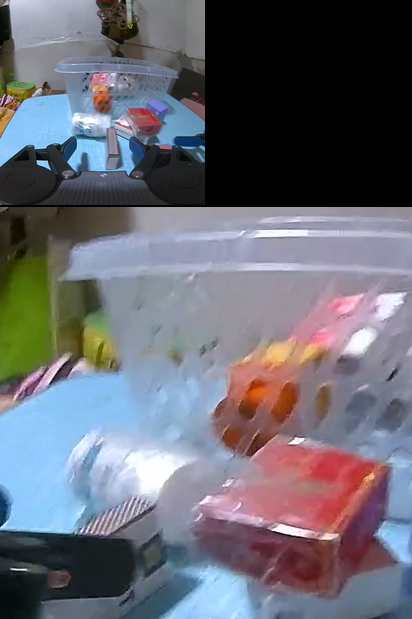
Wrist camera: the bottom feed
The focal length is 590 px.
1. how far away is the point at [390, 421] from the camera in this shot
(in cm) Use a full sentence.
The camera sees the point at [390, 421] at a depth of 23.7 cm.
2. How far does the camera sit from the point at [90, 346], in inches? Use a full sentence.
The point at [90, 346] sits 47.3 in from the camera.
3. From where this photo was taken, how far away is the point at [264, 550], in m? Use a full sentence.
Along the camera's viewing axis, the point at [264, 550] is 0.171 m out.
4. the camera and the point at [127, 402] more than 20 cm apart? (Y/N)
Y
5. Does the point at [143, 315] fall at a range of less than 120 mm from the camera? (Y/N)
N
